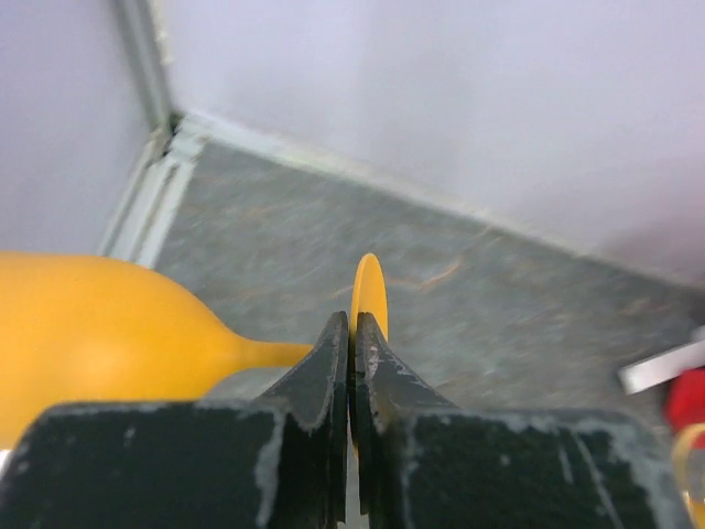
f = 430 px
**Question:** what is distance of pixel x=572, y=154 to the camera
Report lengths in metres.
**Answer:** 0.439 metres

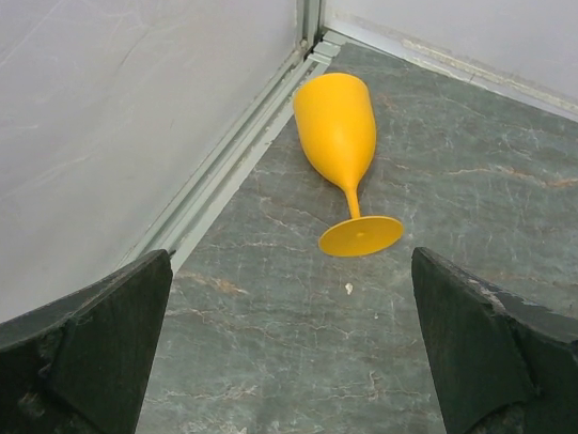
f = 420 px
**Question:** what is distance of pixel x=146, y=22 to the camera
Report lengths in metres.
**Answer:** 0.335 metres

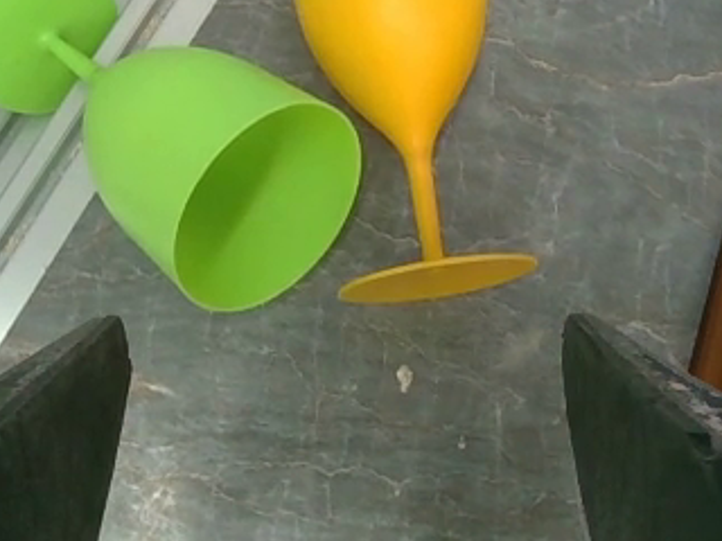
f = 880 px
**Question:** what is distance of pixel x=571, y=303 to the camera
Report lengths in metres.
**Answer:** 0.376 metres

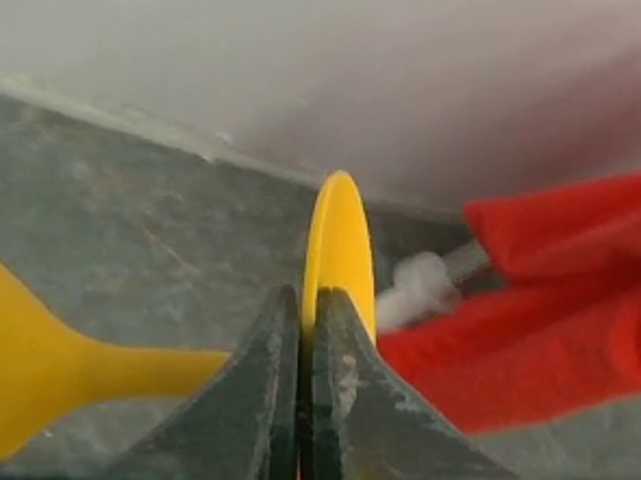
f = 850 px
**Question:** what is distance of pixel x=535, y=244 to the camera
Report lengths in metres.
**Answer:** 0.554 metres

